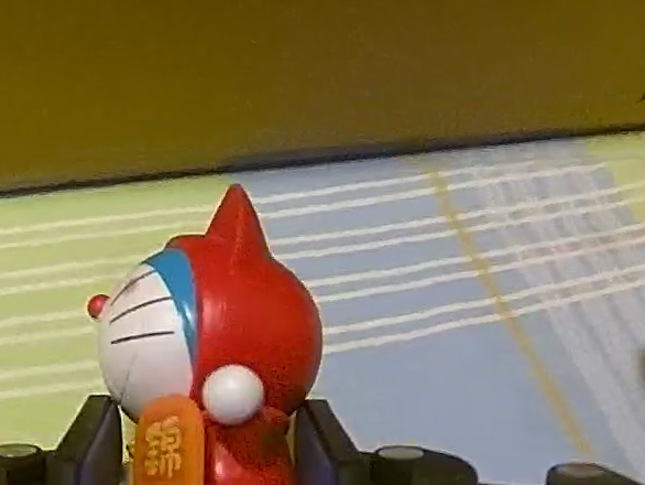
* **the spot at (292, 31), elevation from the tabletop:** 5.5 cm
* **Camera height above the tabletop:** 19.3 cm
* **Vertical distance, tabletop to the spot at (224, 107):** 2.6 cm
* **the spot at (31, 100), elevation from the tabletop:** 3.5 cm
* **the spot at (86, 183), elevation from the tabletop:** 0.0 cm
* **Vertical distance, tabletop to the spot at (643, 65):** 3.5 cm
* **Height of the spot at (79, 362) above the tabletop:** 0.0 cm
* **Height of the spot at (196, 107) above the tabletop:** 2.7 cm
